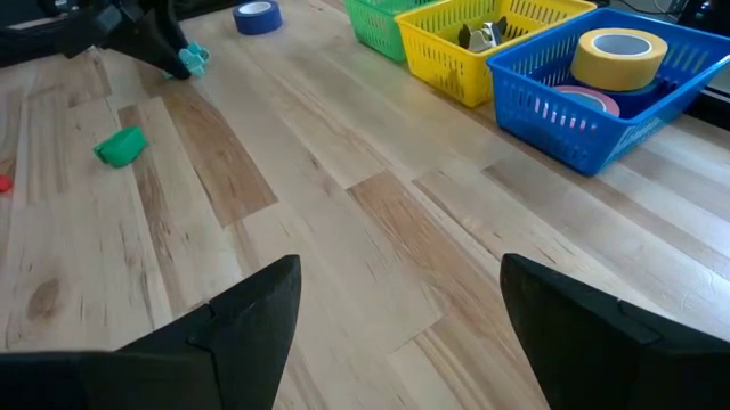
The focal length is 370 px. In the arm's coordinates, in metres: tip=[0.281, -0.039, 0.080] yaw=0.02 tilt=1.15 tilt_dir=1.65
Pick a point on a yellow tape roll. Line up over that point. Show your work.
Yellow tape roll: at (618, 56)
Spot straight below the gripper: (418, 382)
Gap right in the image ≈ 0.168 m
Gap up in the image ≈ 0.209 m
Image right, in the arm's axes = (cos(yaw), sin(yaw)) = (cos(0.02), sin(0.02)) = (1.000, 0.020)
Image up, in the arm's axes = (-sin(yaw), cos(yaw)) = (-0.020, 1.000)
Move = gap right × image right + gap up × image up = 0.168 × (1.000, 0.020) + 0.209 × (-0.020, 1.000) = (0.164, 0.212) m
Goal = tip + move = (0.281, -0.039) + (0.164, 0.212) = (0.445, 0.173) m
Distance to move = √(0.164² + 0.212²) = 0.268 m
Lined up before moving (within 0.02 m)? 0.268 ≥ 0.02, so no
